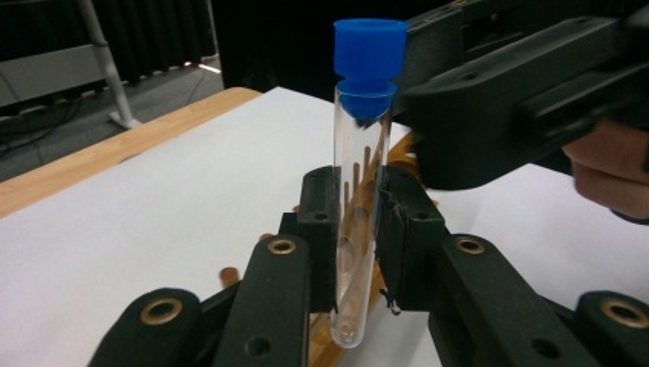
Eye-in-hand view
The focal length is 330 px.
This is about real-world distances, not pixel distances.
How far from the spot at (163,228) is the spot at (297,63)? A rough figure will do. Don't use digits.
forty-four inches

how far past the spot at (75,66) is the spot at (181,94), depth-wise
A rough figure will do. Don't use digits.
twenty-two inches

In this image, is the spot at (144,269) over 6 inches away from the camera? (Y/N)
Y

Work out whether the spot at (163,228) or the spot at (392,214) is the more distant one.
the spot at (163,228)

